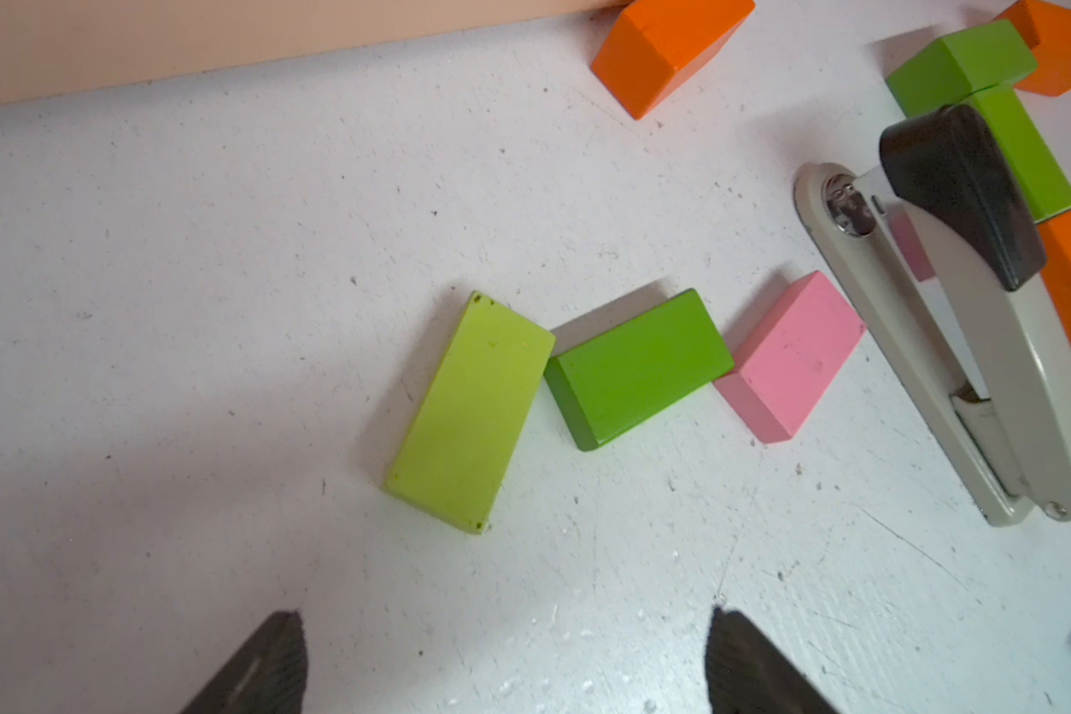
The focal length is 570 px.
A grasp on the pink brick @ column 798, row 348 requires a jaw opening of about 3 cm.
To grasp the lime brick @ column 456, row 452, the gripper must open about 3 cm.
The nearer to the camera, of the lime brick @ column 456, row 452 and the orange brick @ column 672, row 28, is the lime brick.
